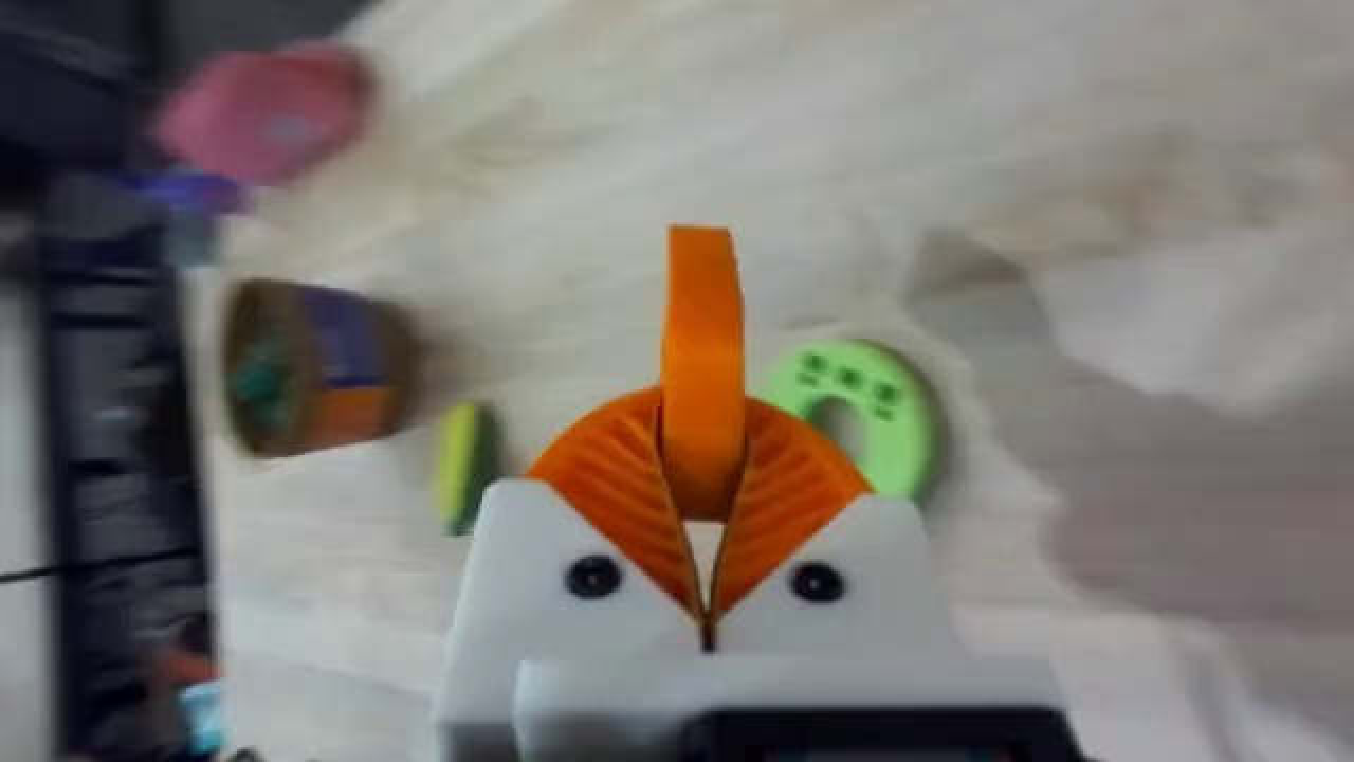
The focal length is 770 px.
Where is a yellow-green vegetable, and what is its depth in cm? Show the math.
Pixel: (460, 466)
Edges: (462, 533), (473, 402)
Apparent size = sqrt((473 - 462)^2 + (533 - 402)^2) = 131 px
Actual size: about 9.2 cm
Depth = focal length * actual size / apparent size = 770 * 9.2 / 131 = 54.1 cm
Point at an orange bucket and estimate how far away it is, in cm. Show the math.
Pixel: (307, 367)
Edges: (223, 368), (417, 368)
Apparent size = 417 - 223 = 194 px
Actual size: about 14.8 cm
Depth = focal length * actual size / apparent size = 770 * 14.8 / 194 = 58.7 cm
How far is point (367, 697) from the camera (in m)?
0.650
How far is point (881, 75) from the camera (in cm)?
36.7
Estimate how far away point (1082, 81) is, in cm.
31.5
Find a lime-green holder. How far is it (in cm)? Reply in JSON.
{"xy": [864, 407], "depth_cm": 35.2}
